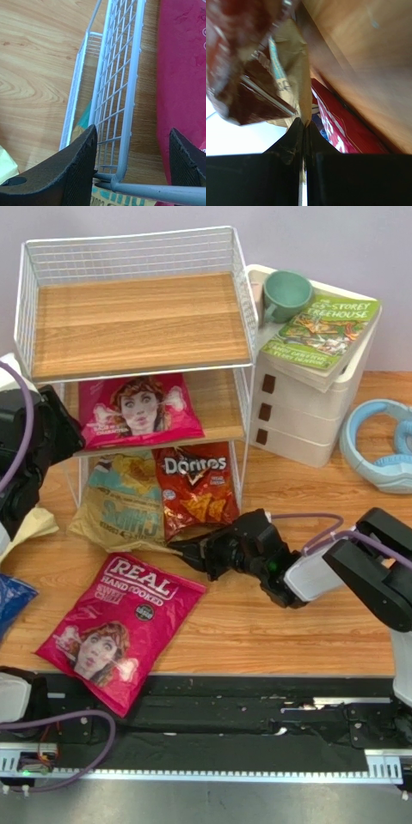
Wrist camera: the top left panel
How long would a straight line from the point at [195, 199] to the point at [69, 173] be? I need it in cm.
4.0cm
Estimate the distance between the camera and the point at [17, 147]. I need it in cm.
Roughly 39.3cm from the viewpoint.
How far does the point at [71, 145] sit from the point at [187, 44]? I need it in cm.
Best guess: 10.6cm.
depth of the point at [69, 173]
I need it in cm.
About 8.6cm from the camera.
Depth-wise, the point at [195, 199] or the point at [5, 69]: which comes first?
That would be the point at [195, 199].
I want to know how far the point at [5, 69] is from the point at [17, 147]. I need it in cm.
My estimate is 12.0cm.
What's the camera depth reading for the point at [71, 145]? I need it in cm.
About 11.3cm from the camera.
